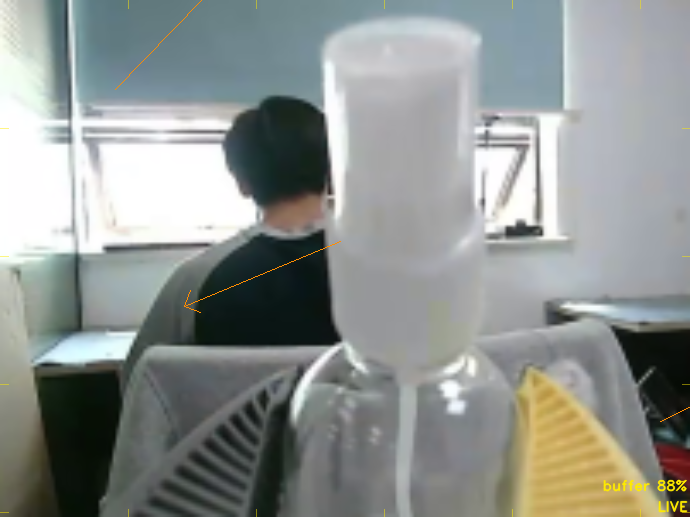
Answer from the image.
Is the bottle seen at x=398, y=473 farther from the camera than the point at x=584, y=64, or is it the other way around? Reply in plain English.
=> It's the point at x=584, y=64.
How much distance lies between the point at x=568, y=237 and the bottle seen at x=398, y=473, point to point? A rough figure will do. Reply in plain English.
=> My estimate is 2.5m.
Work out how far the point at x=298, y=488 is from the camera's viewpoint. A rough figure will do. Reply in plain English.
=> The camera is 0.1m from the point at x=298, y=488.
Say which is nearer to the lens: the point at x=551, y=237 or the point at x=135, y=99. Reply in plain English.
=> The point at x=135, y=99 sits closer.
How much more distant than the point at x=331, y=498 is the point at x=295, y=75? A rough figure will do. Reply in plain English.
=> I'd say 2.1m.
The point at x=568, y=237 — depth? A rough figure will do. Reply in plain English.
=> That's 2.4m.
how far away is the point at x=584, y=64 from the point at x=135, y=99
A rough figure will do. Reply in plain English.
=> ~1.7m
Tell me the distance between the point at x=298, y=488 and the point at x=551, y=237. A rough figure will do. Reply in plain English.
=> It's about 2.5m.
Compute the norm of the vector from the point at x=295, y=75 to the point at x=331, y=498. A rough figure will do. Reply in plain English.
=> Around 2.2m, point to point.
